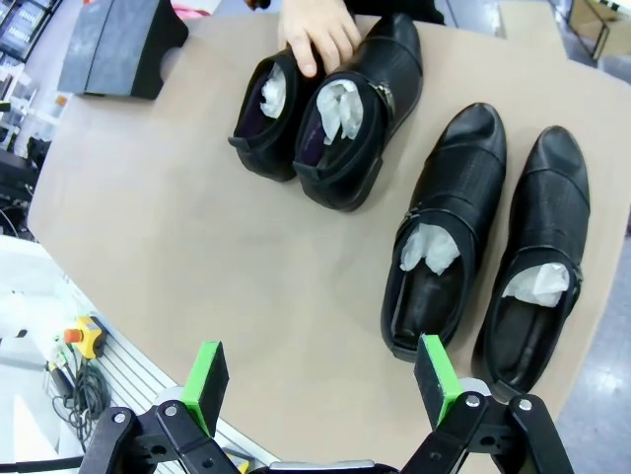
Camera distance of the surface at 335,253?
40.7cm.
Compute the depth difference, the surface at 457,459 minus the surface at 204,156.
-44.0cm.
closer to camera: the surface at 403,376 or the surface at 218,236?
The surface at 403,376.
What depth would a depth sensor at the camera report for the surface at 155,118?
58.3cm.
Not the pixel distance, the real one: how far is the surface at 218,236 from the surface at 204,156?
13.1cm.
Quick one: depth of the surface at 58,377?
77.5cm.
